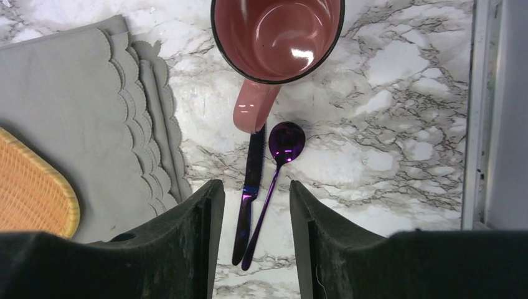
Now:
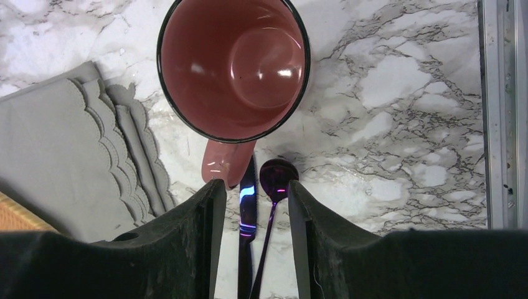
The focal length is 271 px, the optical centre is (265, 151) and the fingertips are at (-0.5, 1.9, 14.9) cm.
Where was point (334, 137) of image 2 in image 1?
[340, 109]
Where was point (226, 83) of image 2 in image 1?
[250, 48]
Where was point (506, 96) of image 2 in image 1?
[487, 91]
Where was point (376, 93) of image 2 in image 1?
[381, 73]
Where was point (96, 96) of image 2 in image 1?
[123, 48]
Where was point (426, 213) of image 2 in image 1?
[411, 185]
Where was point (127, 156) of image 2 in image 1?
[145, 109]
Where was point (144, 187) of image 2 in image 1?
[157, 140]
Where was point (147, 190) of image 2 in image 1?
[160, 144]
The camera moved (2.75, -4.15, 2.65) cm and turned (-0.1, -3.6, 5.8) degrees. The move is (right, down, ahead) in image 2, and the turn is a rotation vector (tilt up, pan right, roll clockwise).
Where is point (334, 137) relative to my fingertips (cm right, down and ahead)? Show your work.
Match in image 1: (340, 109)
Lens distortion: small
Without the rotation = (340, 109) rotated by (0.1, 3.6, -5.8) degrees = (354, 99)
Disparity in y = 99 - 137 = -38 px
Pixels from centre = 99 - 151 = -52 px
Depth = (focal length × move down - pixels from centre × move ahead) / disparity = (271 × (-4.15) - (-52) × 2.65) / (-38) = (-1124.65 - (-137.8)) / (-38) = -986.85 / (-38) = 26.0 cm
Right of the camera = (x - centre x) × depth / focal length = (334 - 265) × 26.0 / 271 = 6.6 cm
Down from the camera = (y - centre y) × depth / focal length = (137 - 151) × 26.0 / 271 = -1.3 cm
From the fingertips = (right, down, depth) - fingertips = (6.6, -1.3, 26.0) - (-0.5, 1.9, 14.9) = (7.1, -3.2, 11.1) cm
Between the fingers? no
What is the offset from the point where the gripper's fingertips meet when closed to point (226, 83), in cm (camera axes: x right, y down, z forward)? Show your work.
Match in image 1: (250, 48)
Lens distortion: small
Without the rotation = (250, 48) rotated by (0.1, 3.6, -5.8) degrees = (257, 49)
Disparity in y = 49 - 83 = -34 px
Pixels from centre = 49 - 151 = -102 px
Depth = (focal length × move down - pixels from centre × move ahead) / disparity = (271 × (-4.15) - (-102) × 2.65) / (-34) = (-1124.65 - (-270.3)) / (-34) = -854.35 / (-34) = 25.1 cm
Right of the camera = (x - centre x) × depth / focal length = (226 - 265) × 25.1 / 271 = -3.6 cm
Down from the camera = (y - centre y) × depth / focal length = (83 - 151) × 25.1 / 271 = -6.3 cm
From the fingertips = (right, down, depth) - fingertips = (-3.6, -6.3, 25.1) - (-0.5, 1.9, 14.9) = (-3.1, -8.2, 10.2) cm
Between the fingers? no
